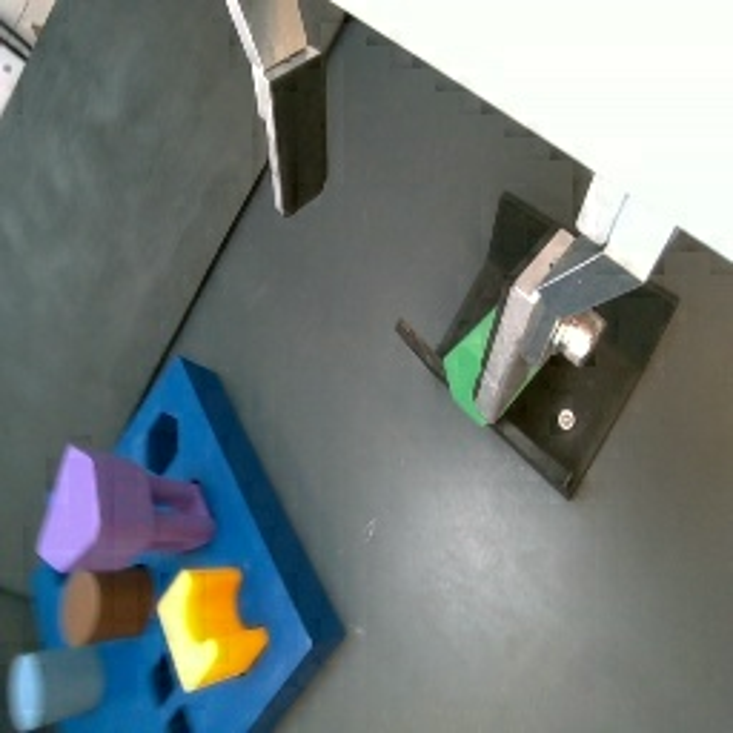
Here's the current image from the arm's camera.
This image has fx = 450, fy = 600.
Work out whether the spot at (574, 127) or the spot at (725, 353) is the more distant one.
Answer:
the spot at (725, 353)
Camera distance of the spot at (365, 450)?
Answer:
35.9 centimeters
what's the real distance the spot at (516, 410) to the spot at (61, 276)
Answer:
43.5 centimeters
